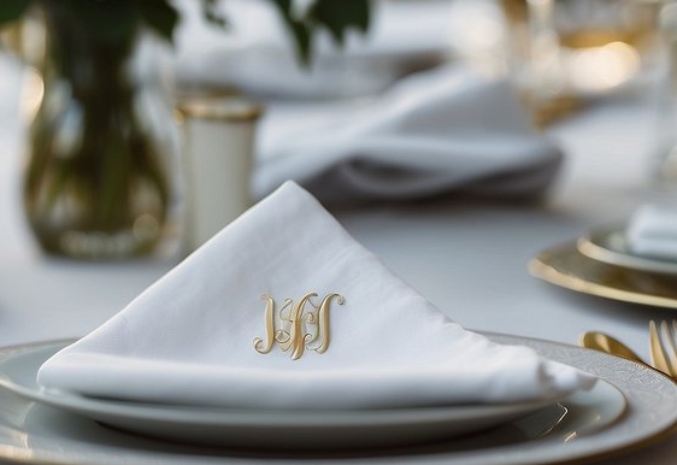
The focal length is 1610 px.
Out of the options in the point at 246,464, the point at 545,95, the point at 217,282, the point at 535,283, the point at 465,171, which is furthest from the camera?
the point at 545,95

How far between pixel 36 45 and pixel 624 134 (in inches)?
35.9

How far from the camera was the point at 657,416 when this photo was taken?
0.82 metres

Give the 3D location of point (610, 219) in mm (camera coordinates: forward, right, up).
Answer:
(1534, 255, 12)

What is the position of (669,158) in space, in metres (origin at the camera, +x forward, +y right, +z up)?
(1.77, 0.36, 0.08)

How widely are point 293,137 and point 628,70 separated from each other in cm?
112

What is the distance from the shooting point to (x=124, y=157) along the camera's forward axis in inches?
54.7

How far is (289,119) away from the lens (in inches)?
82.2

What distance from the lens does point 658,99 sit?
6.08ft

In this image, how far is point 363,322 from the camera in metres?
0.85

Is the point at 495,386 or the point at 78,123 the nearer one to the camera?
the point at 495,386

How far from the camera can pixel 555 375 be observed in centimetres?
76

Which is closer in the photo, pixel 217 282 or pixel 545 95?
pixel 217 282

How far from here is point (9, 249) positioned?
1380 millimetres

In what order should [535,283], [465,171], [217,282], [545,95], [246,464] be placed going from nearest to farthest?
[246,464] → [217,282] → [535,283] → [465,171] → [545,95]

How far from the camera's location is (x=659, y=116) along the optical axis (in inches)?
73.1

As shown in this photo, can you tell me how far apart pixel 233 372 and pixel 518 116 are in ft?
3.00

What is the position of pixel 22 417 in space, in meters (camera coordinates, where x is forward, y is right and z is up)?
(0.81, -0.16, -0.09)

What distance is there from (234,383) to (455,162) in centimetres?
78

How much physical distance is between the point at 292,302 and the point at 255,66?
4.70 ft

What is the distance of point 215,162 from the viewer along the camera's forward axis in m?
1.27

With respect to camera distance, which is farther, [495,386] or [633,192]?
[633,192]

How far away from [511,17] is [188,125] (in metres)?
1.26
